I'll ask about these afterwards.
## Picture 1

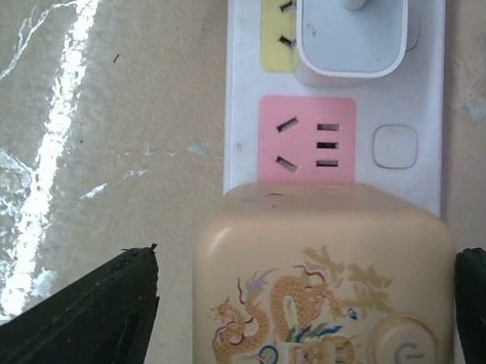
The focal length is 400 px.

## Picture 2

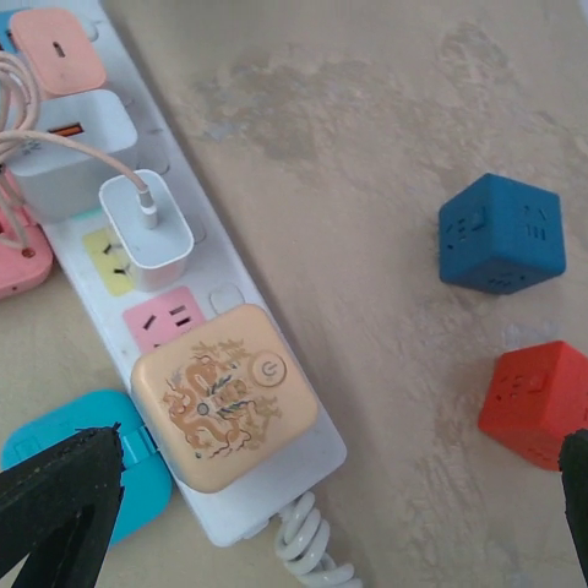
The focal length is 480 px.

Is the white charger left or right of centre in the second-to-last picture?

Right.

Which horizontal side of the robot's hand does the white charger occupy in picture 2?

Left.

